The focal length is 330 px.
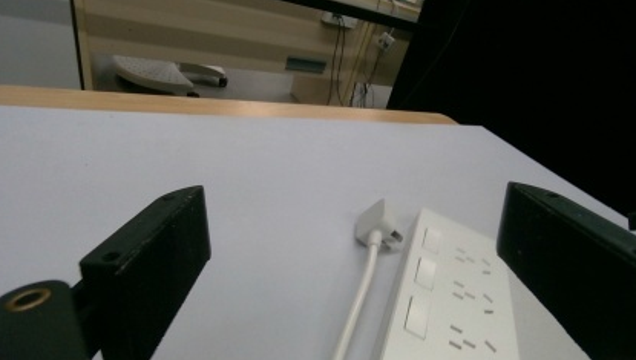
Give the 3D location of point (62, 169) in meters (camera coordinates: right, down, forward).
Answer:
(-0.215, -0.009, 0.278)

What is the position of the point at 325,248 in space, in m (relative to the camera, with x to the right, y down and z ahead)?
(0.007, 0.059, 0.283)

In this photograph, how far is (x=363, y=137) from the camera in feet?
1.629

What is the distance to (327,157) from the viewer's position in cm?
41.6

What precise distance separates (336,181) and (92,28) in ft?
4.143

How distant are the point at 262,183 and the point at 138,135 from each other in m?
0.142

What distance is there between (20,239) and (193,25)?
4.181 feet

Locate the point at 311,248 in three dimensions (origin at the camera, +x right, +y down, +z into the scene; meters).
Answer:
(-0.005, 0.058, 0.278)

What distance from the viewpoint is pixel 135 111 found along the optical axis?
41.4 cm

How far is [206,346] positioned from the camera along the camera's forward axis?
19.2 centimetres

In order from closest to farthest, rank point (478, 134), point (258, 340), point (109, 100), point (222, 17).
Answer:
point (258, 340), point (109, 100), point (478, 134), point (222, 17)

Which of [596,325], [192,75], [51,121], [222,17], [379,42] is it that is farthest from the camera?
[192,75]

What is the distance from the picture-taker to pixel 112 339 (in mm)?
62

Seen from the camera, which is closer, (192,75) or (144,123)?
(144,123)

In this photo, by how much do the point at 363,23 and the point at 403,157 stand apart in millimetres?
1275

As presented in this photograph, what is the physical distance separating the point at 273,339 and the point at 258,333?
1.0cm

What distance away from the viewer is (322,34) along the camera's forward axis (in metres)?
1.501

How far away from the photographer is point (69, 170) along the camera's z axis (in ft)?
0.915

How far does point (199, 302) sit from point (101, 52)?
1.364 metres

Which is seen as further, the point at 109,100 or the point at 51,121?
the point at 109,100

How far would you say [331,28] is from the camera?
4.914 feet

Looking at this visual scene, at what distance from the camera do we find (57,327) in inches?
1.94
